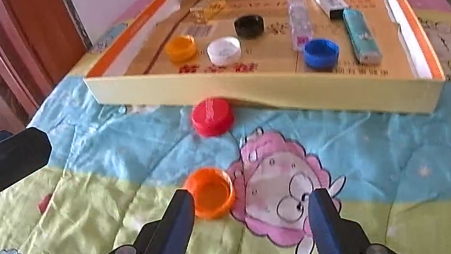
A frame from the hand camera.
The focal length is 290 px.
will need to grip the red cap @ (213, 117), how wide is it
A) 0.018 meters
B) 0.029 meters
B)
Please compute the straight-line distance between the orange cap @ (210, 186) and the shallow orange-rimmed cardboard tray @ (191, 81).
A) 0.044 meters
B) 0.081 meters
B)
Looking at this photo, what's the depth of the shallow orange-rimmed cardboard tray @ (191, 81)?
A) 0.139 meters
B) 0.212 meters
B)
